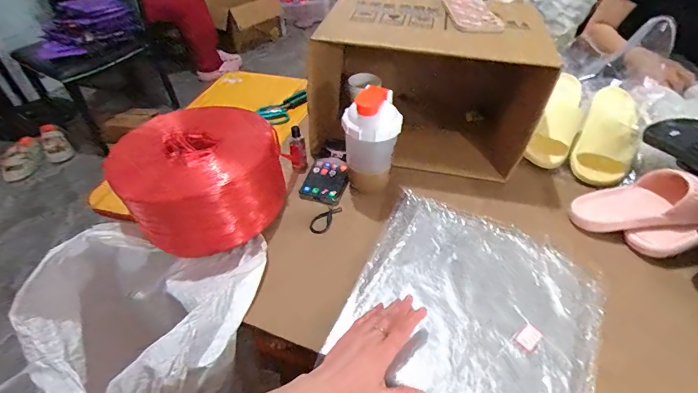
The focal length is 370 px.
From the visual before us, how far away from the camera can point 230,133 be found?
24.58 inches

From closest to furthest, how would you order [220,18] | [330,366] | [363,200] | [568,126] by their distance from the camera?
[330,366] < [363,200] < [568,126] < [220,18]

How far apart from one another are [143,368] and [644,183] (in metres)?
0.85

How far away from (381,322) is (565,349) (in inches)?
9.70

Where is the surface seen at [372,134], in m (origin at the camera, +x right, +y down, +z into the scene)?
(0.038, -0.099, 0.597)

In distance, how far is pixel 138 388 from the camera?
480 millimetres

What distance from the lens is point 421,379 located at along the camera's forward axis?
18.43 inches

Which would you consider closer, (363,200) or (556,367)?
(556,367)

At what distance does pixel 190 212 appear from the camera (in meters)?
0.53

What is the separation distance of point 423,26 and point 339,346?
0.56 meters

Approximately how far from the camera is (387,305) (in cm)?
53.5

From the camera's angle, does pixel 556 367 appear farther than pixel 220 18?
No

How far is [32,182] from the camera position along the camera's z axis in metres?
1.66

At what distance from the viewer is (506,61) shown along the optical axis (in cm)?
60.9

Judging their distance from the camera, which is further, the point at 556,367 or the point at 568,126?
the point at 568,126

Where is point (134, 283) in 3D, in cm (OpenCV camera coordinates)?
(-40.1, 16.3, 69.2)

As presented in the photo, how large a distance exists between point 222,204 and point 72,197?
132.8 cm

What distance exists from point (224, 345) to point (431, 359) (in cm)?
28.0

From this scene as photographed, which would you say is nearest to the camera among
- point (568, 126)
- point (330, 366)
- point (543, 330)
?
point (330, 366)

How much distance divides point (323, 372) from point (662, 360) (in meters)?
0.45

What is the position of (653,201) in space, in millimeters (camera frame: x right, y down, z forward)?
(514, 9, 626)

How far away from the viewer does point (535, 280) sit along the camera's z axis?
1.859 ft

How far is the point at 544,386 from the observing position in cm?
46.2
